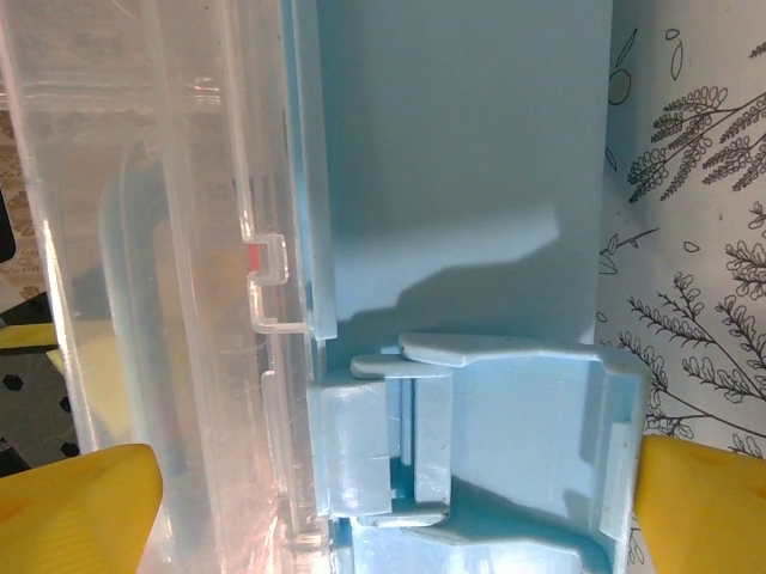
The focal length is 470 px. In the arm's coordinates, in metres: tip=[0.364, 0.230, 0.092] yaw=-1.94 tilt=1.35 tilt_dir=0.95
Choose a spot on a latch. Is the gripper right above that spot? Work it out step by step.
Latch: at (479, 455)
Where the gripper would land: (392, 464)
Gap right in the picture ≈ 0.006 m
Gap up in the picture ≈ 0.003 m
Picture right, in the arm's axes = (cos(yaw), sin(yaw)) = (cos(-1.94), sin(-1.94)) = (-0.361, -0.933)
Picture up, in the arm's axes = (-sin(yaw), cos(yaw)) = (0.933, -0.361)
Move = gap right × picture right + gap up × picture up = 0.006 × (-0.361, -0.933) + 0.003 × (0.933, -0.361) = (0.001, -0.007) m
Target = tip + move = (0.364, 0.230) + (0.001, -0.007) = (0.365, 0.223) m
Length of the move = √(0.001² + (-0.007)²) = 0.007 m
Lined up (within 0.02 m)? 0.007 < 0.02, so yes
